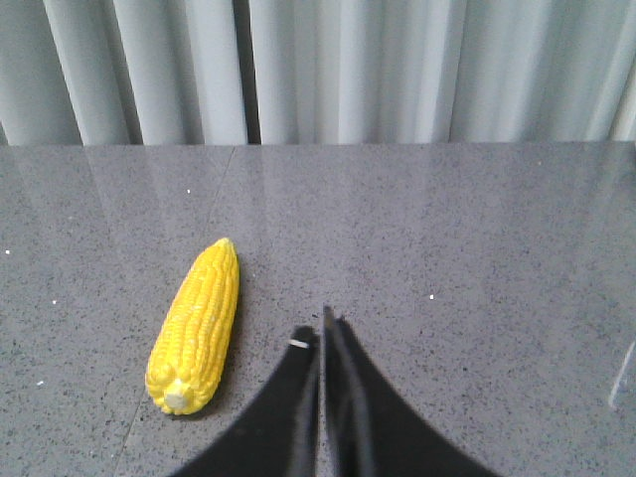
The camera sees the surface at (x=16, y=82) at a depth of 68.2 cm.
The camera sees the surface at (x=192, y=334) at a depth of 33.4 cm.
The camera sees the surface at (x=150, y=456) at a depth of 31.3 cm.
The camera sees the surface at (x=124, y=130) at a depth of 73.4 cm.
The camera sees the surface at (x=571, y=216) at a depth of 54.5 cm.
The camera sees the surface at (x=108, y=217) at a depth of 55.5 cm.
